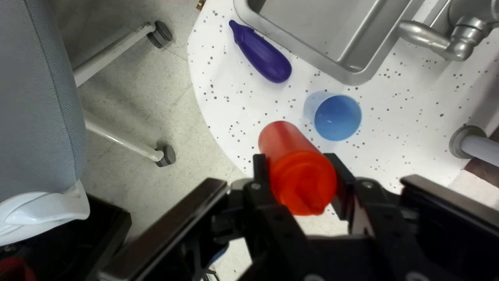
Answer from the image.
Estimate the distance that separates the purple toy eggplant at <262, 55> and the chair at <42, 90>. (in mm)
The distance is about 356 millimeters.
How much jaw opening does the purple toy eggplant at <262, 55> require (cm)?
Around 2.8 centimeters, I'd say.
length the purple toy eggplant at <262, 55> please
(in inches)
Probably 3.4 inches.
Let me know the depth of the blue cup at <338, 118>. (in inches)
About 11.1 inches.
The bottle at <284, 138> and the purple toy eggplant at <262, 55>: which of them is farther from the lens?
The purple toy eggplant is deeper.
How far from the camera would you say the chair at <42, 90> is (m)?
Estimated at 0.437 meters.
